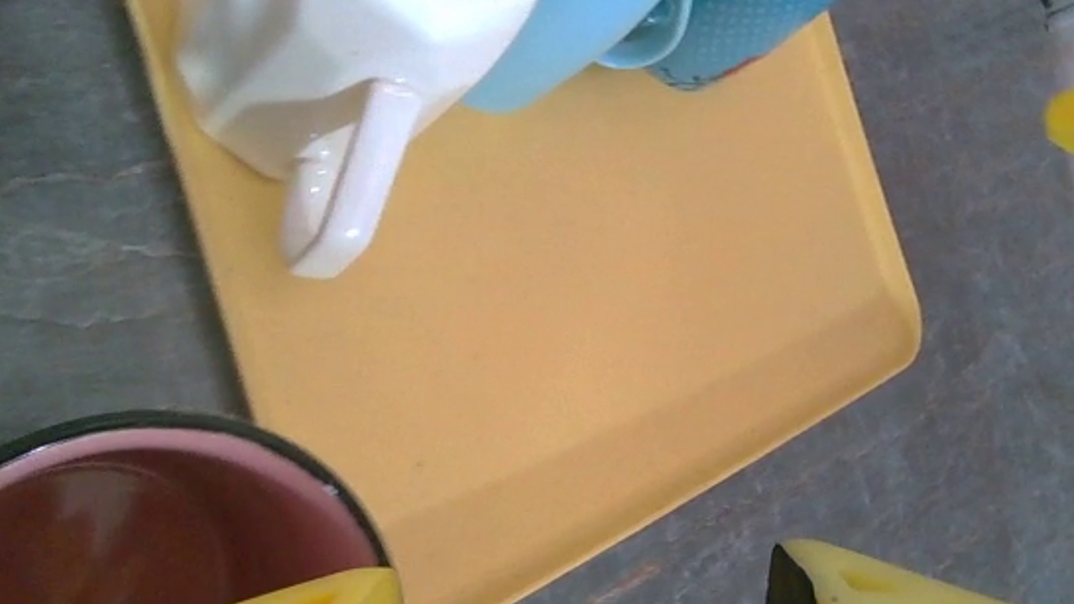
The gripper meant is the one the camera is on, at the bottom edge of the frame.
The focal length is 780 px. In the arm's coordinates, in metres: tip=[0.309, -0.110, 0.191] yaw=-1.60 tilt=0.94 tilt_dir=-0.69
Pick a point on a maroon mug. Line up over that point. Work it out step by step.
Maroon mug: at (113, 526)
Where the gripper would land: (245, 533)
Error right in the image ~ -0.025 m
Error up in the image ~ 0.001 m
Image right, in the arm's axes = (cos(yaw), sin(yaw)) = (cos(-1.60), sin(-1.60)) = (-0.029, -1.000)
Image up, in the arm's axes = (-sin(yaw), cos(yaw)) = (1.000, -0.029)
Move = error right * image right + error up * image up = -0.025 * (-0.029, -1.000) + 0.001 * (1.000, -0.029) = (0.002, 0.025) m
Target = tip + move = (0.309, -0.110) + (0.002, 0.025) = (0.311, -0.085) m
Length of the move = sqrt(0.002**2 + 0.025**2) = 0.025 m
Lined up before moving (within 0.02 m)? 0.025 >= 0.02, so no
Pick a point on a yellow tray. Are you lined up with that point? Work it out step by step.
Yellow tray: at (628, 280)
Where the gripper would land: (245, 533)
Error right in the image ~ 0.166 m
Error up in the image ~ 0.101 m
Image right, in the arm's axes = (cos(yaw), sin(yaw)) = (cos(-1.60), sin(-1.60)) = (-0.029, -1.000)
Image up, in the arm's axes = (-sin(yaw), cos(yaw)) = (1.000, -0.029)
Move = error right * image right + error up * image up = 0.166 * (-0.029, -1.000) + 0.101 * (1.000, -0.029) = (0.096, -0.169) m
Target = tip + move = (0.309, -0.110) + (0.096, -0.169) = (0.405, -0.279) m
Length of the move = sqrt(0.096**2 + (-0.169)**2) = 0.194 m
Lined up (within 0.02 m)? 0.194 >= 0.02, so no
